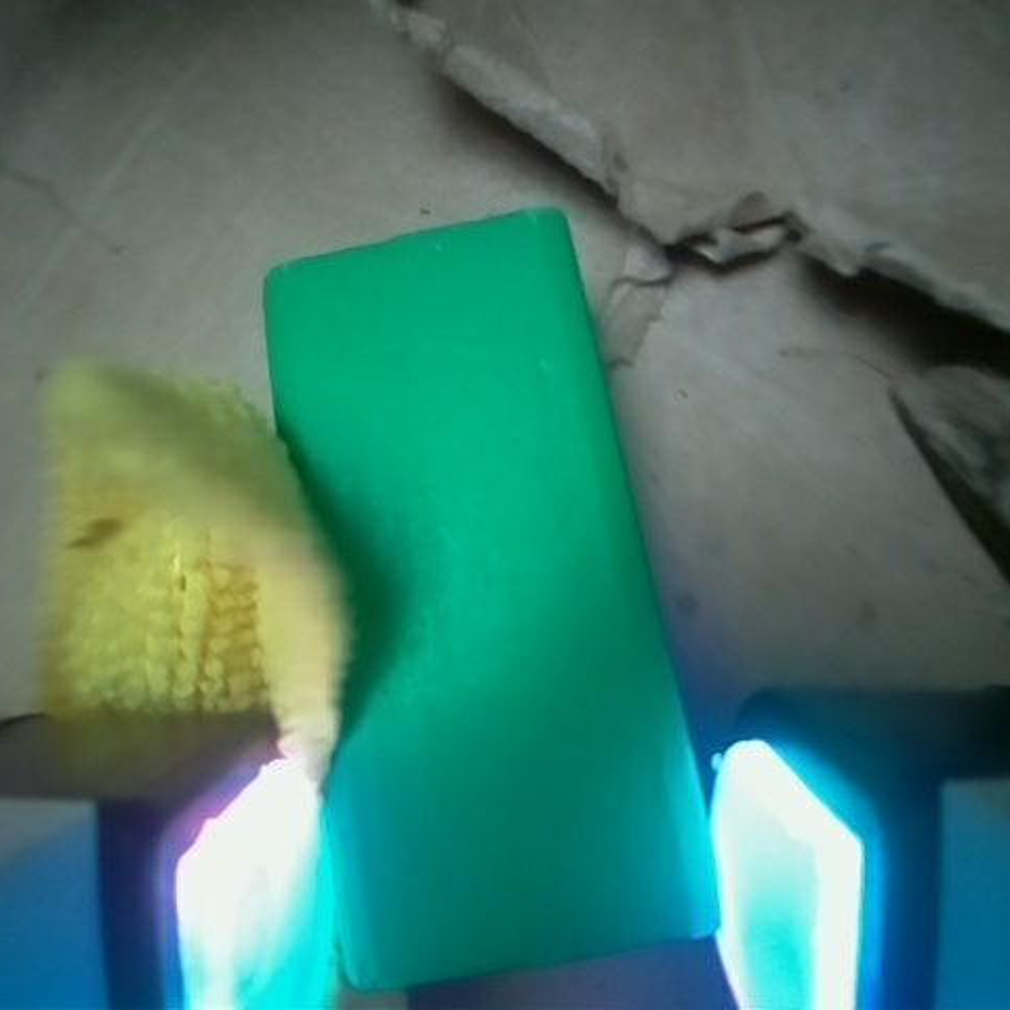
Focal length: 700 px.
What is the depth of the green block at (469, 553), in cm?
6.4
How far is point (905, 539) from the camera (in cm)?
7.3
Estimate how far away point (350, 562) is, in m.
0.064
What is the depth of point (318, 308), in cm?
6.8
